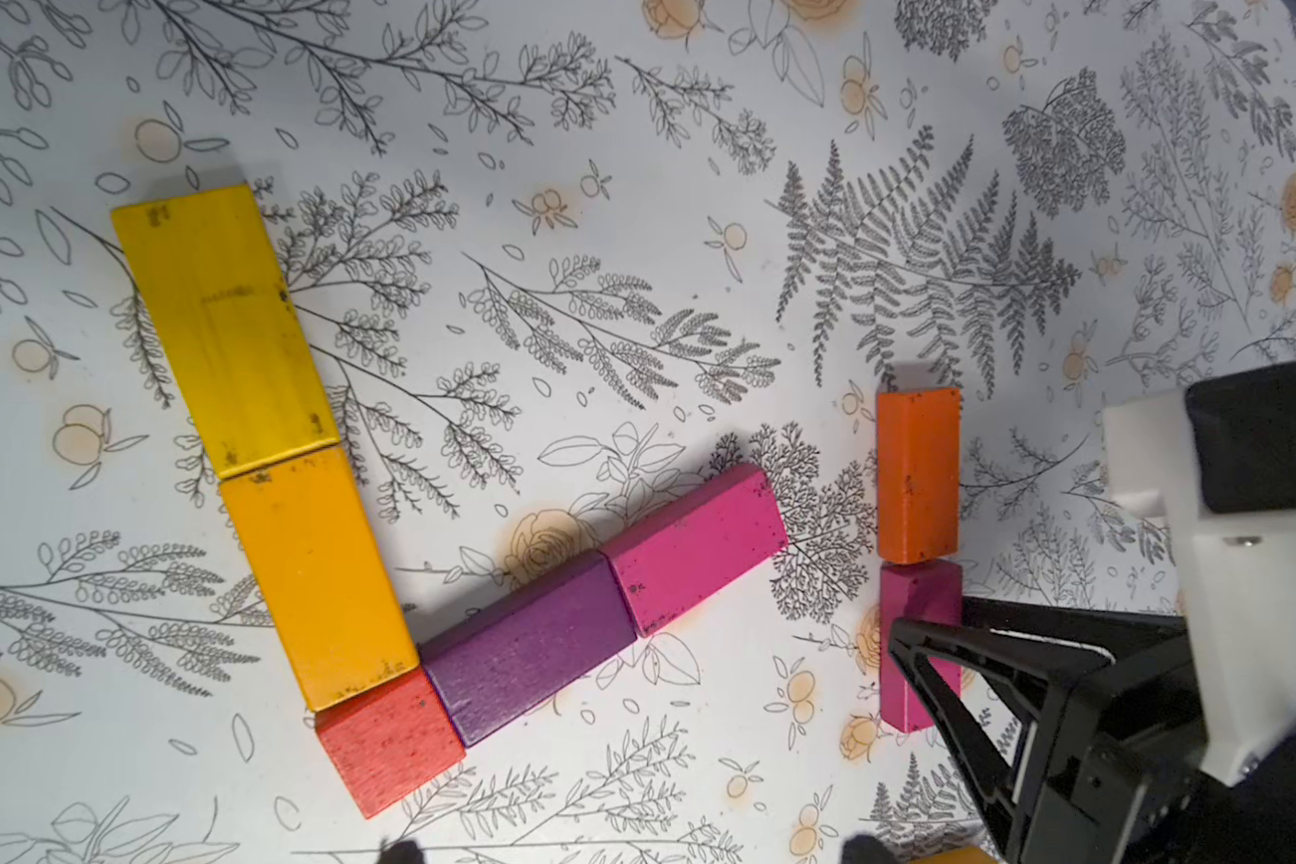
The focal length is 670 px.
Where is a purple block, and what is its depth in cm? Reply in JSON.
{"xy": [545, 634], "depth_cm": 19.8}
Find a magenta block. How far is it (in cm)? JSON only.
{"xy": [705, 539], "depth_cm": 21.6}
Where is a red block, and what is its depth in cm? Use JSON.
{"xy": [386, 734], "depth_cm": 18.2}
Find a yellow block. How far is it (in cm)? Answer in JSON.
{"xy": [207, 274], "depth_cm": 15.4}
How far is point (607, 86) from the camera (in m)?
0.200
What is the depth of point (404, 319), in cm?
18.5
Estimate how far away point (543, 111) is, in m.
0.194
